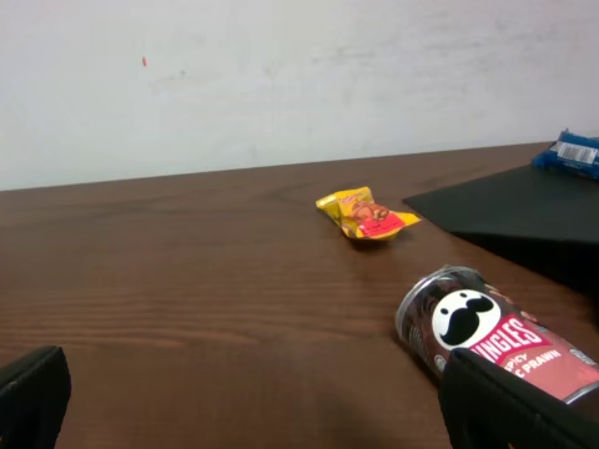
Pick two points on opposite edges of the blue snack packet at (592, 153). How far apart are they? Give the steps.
Real span ≈ 4.1 cm
Opposite edges: (588, 176), (596, 139)
Span in the image = √((596 - 588)² + (176 - 139)²) = 38 px
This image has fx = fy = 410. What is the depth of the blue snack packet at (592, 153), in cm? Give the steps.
Depth = focal length · real span / span in the image = 410 · 4.1 / 38 = 44.2 cm
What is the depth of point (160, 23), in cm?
53.7
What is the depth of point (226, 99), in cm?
57.9
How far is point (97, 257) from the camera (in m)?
0.45
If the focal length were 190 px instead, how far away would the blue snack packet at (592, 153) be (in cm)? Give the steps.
Depth = focal length · real span / span in the image = 190 · 4.1 / 38 = 20.5 cm
